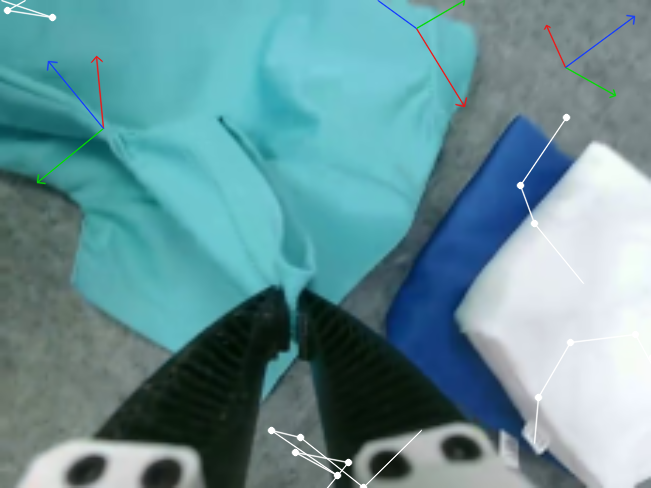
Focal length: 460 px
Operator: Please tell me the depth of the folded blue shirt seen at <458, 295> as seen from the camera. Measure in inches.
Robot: 9.6 inches
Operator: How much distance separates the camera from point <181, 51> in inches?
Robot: 8.5 inches
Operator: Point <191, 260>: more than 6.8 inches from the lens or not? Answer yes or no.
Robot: yes
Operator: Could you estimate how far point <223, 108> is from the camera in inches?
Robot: 8.6 inches
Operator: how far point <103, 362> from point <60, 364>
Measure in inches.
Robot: 0.8 inches
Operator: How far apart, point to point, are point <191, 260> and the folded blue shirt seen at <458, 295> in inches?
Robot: 5.4 inches
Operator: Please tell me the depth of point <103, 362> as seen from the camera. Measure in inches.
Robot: 9.0 inches
